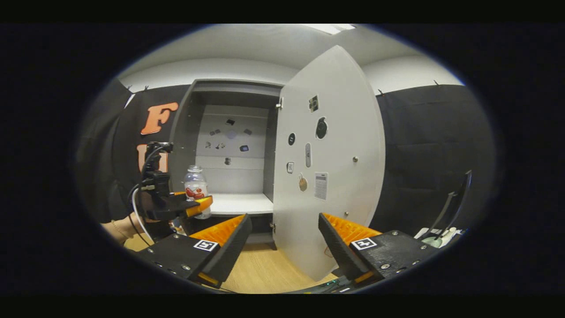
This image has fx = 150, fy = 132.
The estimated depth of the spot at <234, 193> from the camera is two hundred seventy-one millimetres.
